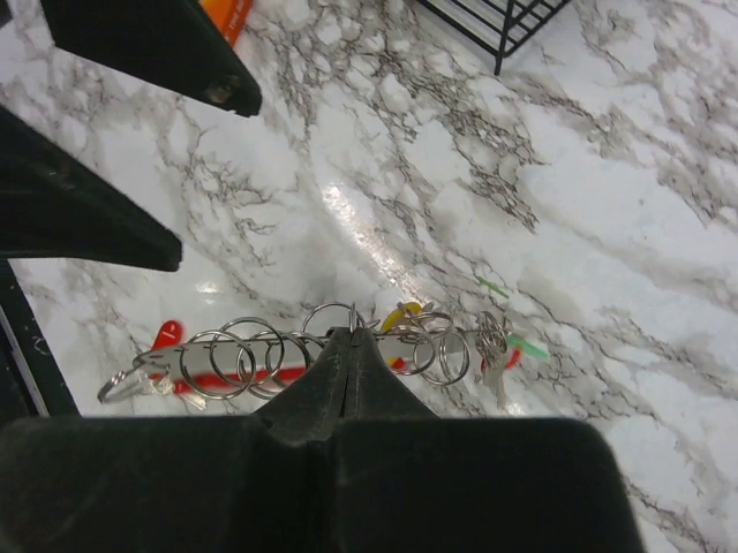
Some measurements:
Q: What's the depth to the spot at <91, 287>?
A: 38.9 cm.
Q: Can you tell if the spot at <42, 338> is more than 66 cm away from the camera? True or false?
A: False.
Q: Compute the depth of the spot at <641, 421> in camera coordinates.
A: 30.3 cm.
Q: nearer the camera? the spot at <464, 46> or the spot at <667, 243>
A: The spot at <667, 243>.
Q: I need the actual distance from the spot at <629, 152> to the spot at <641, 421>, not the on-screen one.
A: 19.9 cm.
